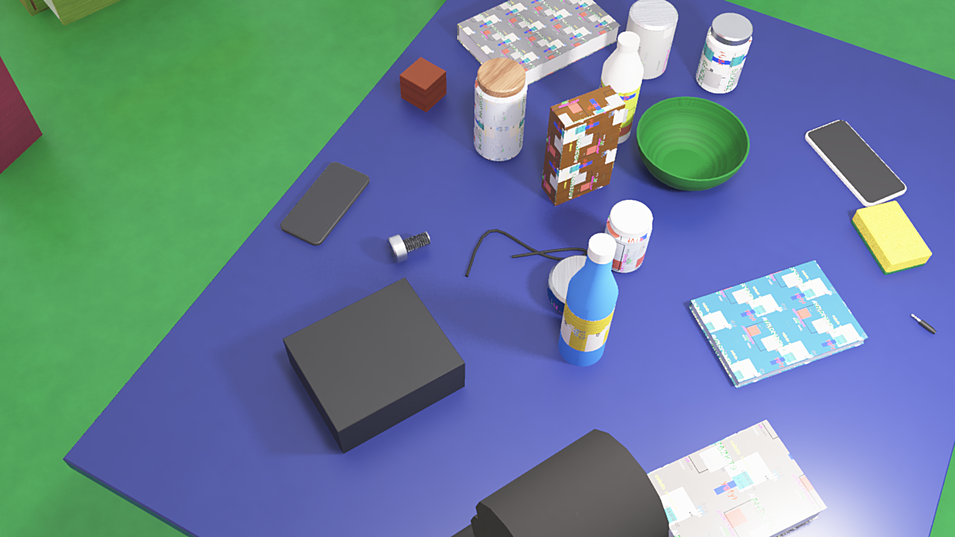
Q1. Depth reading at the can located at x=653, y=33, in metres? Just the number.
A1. 1.44

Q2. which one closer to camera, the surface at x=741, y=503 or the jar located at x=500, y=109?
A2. surface at x=741, y=503

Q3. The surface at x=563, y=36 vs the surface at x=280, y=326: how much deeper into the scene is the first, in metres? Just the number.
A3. 0.27

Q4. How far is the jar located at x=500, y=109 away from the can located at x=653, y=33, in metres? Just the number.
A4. 0.29

